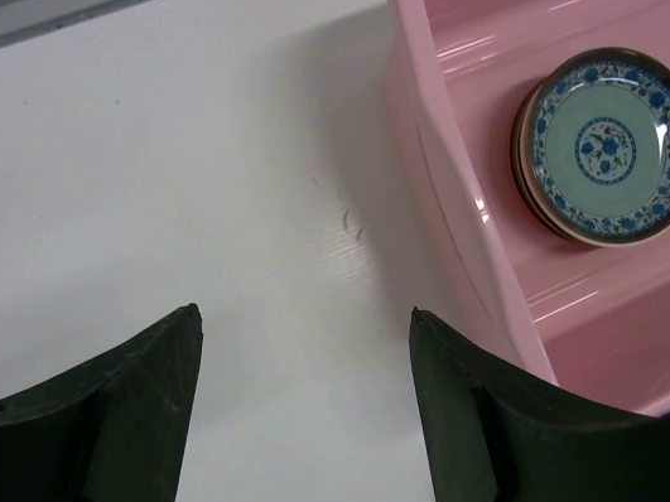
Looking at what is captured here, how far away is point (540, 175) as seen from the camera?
1.231 feet

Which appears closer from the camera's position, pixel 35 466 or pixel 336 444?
pixel 35 466

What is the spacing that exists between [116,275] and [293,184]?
0.152m

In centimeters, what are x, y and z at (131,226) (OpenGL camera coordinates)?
(-15.5, 1.9, -37.5)

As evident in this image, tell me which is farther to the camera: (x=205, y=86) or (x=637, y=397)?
(x=637, y=397)

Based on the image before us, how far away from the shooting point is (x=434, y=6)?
0.358 m

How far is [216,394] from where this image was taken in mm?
379

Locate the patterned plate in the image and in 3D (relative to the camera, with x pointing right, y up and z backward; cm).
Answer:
[610,145], at (21.4, 8.2, -38.6)

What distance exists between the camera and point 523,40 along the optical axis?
1.393ft

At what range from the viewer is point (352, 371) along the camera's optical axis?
1.293 feet

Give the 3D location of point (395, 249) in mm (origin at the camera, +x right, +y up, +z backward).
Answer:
(49, 1, -403)

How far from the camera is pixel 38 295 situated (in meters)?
0.364

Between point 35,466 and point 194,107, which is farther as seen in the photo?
point 194,107

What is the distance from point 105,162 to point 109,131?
0.078 ft

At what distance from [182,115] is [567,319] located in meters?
0.358

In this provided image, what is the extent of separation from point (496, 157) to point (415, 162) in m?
0.074

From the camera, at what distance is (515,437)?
0.068m

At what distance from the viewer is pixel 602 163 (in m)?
0.385
